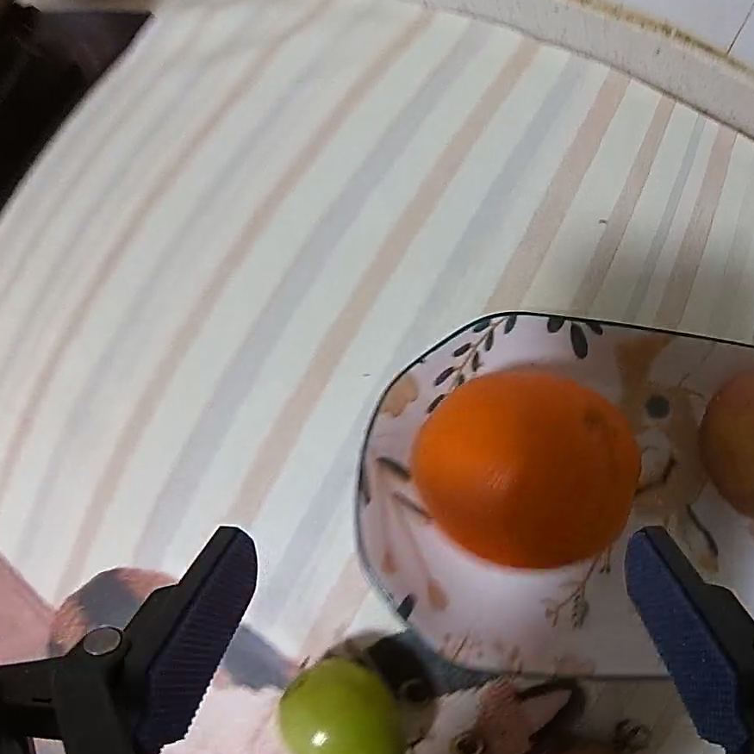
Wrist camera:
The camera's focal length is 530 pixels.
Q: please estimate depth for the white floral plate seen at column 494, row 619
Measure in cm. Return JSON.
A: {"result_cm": 21.5}
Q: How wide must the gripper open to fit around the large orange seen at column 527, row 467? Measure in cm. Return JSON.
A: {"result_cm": 7.9}
